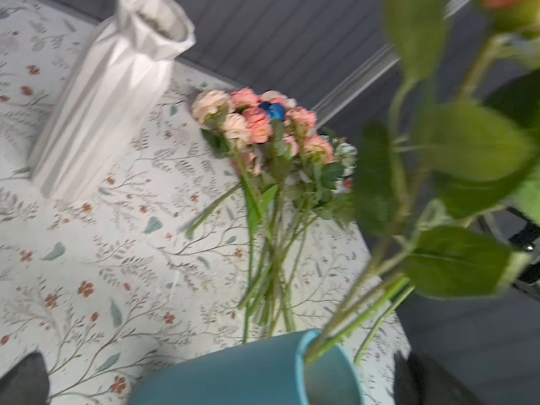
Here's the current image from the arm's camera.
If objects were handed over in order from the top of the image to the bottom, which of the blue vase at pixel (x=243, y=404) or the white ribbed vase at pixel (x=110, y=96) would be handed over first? the white ribbed vase
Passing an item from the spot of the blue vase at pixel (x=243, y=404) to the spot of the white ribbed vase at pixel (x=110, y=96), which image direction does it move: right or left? left
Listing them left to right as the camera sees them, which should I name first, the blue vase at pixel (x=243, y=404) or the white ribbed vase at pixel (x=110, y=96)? the white ribbed vase
